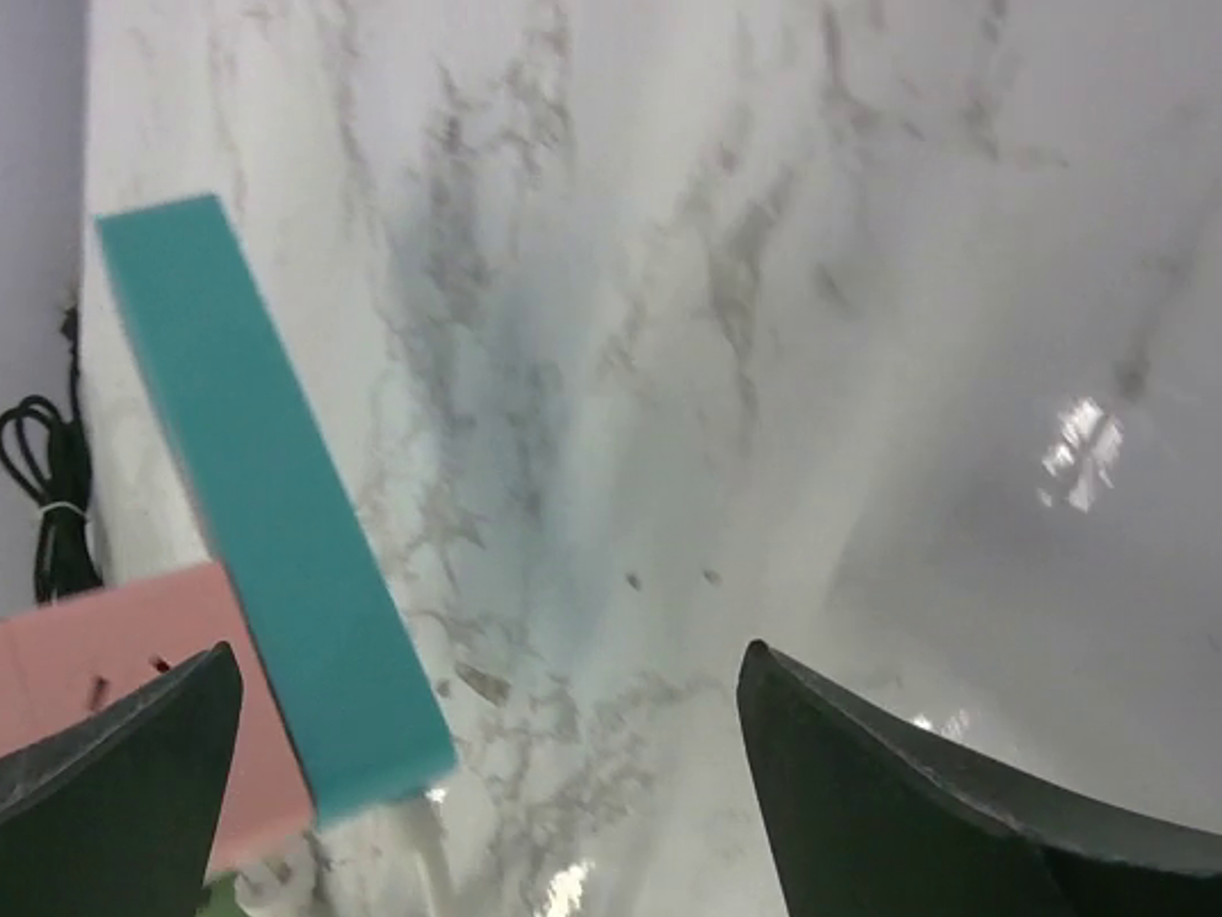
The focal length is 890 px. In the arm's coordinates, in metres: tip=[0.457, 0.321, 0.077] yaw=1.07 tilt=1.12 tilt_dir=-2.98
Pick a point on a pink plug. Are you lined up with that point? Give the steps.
Pink plug: pixel (94, 658)
Where the gripper would land if lowered straight down: (724, 628)
Offset right in the image ≈ -0.068 m
Offset up in the image ≈ -0.003 m
Image right, in the arm's axes = (cos(yaw), sin(yaw)) = (cos(1.07), sin(1.07)) = (0.480, 0.877)
Image up, in the arm's axes = (-sin(yaw), cos(yaw)) = (-0.877, 0.480)
Move = offset right × image right + offset up × image up = -0.068 × (0.480, 0.877) + (-0.003) × (-0.877, 0.480) = (-0.030, -0.061) m
Target = tip + move = (0.457, 0.321) + (-0.030, -0.061) = (0.427, 0.260) m
Distance to move = √((-0.030)² + (-0.061)²) = 0.068 m
Lined up (within 0.02 m)? 0.068 ≥ 0.02, so no
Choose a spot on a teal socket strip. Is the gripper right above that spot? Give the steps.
Teal socket strip: pixel (265, 498)
Where the gripper would land if lowered straight down: (724, 628)
Offset right in the image ≈ -0.071 m
Offset up in the image ≈ 0.027 m
Image right, in the arm's axes = (cos(yaw), sin(yaw)) = (cos(1.07), sin(1.07)) = (0.480, 0.877)
Image up, in the arm's axes = (-sin(yaw), cos(yaw)) = (-0.877, 0.480)
Move = offset right × image right + offset up × image up = -0.071 × (0.480, 0.877) + 0.027 × (-0.877, 0.480) = (-0.058, -0.049) m
Target = tip + move = (0.457, 0.321) + (-0.058, -0.049) = (0.399, 0.272) m
Distance to move = √((-0.058)² + (-0.049)²) = 0.076 m
Lined up (within 0.02 m)? 0.076 ≥ 0.02, so no
